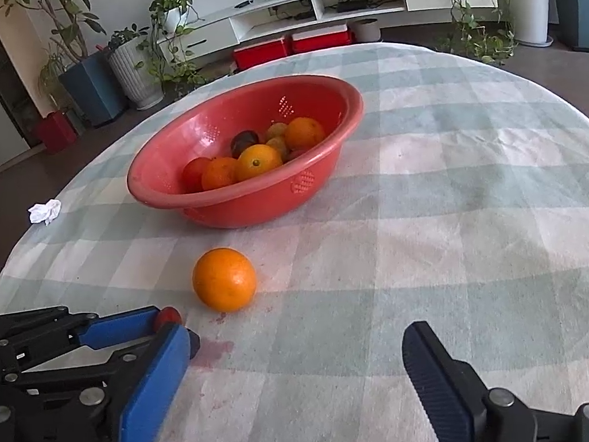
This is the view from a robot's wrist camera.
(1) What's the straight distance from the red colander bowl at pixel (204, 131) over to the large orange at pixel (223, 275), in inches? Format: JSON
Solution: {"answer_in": 7.7}
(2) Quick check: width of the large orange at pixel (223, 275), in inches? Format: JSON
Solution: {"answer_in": 1.5}
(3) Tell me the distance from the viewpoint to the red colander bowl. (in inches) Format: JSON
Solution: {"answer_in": 13.2}
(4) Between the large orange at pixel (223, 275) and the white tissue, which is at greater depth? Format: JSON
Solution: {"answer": "white tissue"}
